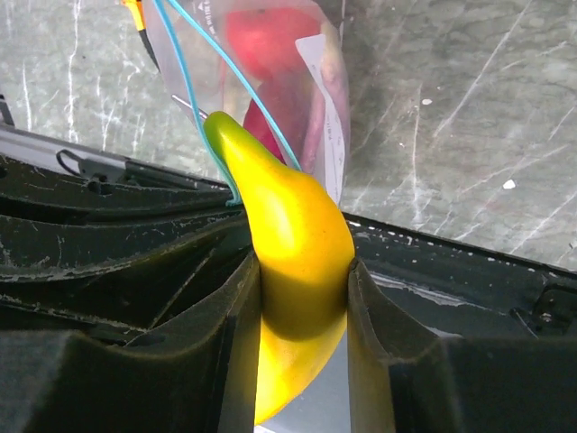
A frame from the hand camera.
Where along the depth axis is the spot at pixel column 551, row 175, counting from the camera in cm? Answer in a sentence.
The spot at pixel column 551, row 175 is at a depth of 31.7 cm.

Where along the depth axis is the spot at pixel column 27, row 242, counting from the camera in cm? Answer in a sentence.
The spot at pixel column 27, row 242 is at a depth of 12.0 cm.

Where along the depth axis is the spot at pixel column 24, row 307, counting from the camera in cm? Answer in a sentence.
The spot at pixel column 24, row 307 is at a depth of 11.9 cm.

